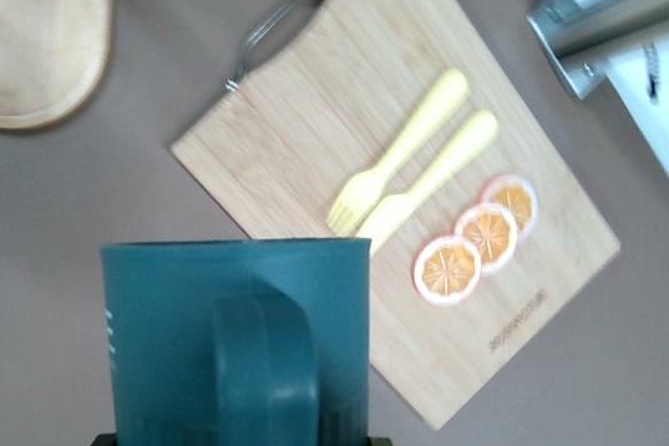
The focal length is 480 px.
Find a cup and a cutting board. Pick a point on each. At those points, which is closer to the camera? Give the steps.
Cup: at (185, 396), depth: about 11.0 cm
Cutting board: at (308, 122), depth: about 35.9 cm
Compare the depths: 11.0 < 35.9
Closer: cup
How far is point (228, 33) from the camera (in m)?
0.35
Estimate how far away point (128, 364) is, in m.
0.12
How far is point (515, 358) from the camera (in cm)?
44.6
